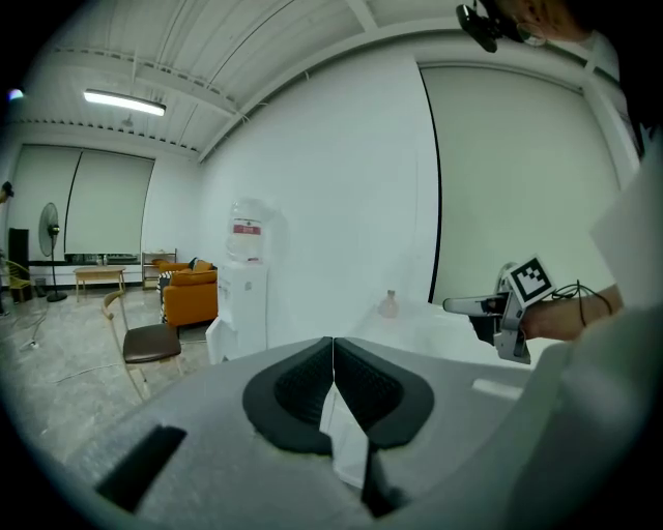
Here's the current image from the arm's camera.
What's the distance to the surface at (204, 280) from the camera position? 132.4 centimetres.
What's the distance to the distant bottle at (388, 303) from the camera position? 59.3 centimetres.
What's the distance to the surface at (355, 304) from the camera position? 78.6 centimetres.
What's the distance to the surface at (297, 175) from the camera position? 102.0 centimetres.
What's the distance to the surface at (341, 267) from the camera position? 83.2 centimetres.
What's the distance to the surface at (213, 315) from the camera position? 141.8 centimetres.
